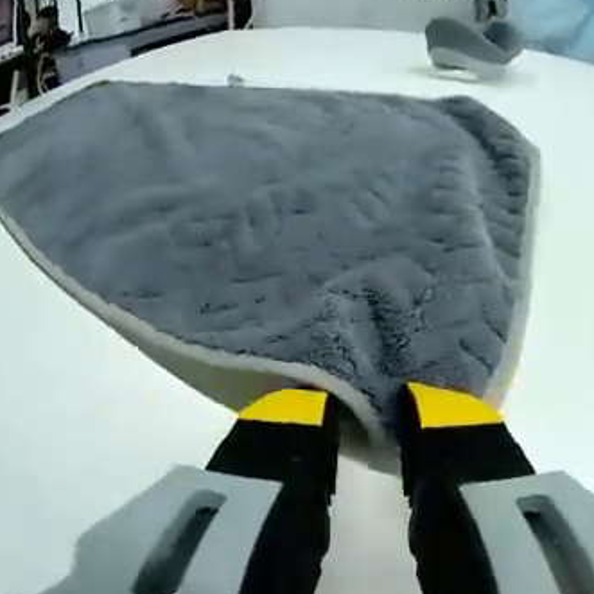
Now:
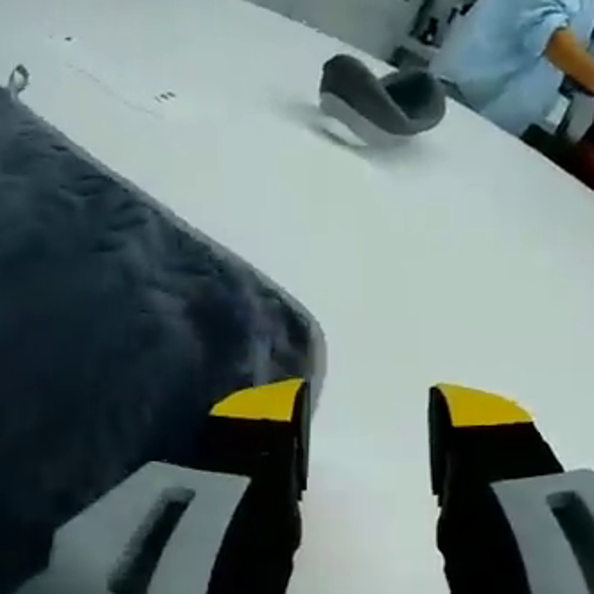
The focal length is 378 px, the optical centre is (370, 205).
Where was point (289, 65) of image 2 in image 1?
[395, 48]
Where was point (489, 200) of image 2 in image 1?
[585, 97]
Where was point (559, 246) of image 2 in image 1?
out of view
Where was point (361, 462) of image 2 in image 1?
[550, 207]
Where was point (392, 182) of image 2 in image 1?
[507, 93]
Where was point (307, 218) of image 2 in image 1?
hidden
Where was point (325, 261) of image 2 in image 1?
hidden
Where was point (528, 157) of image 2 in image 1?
out of view
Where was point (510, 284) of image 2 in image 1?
out of view
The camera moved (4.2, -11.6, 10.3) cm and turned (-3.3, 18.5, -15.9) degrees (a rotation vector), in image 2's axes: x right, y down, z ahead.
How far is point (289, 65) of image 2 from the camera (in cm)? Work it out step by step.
In image 1: (395, 48)
Lens distortion: too large to triangulate
Depth by eye ≈ 54.2 cm
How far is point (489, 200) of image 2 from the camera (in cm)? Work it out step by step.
In image 1: (585, 97)
Lens distortion: too large to triangulate
Depth by eye ≈ 47.0 cm
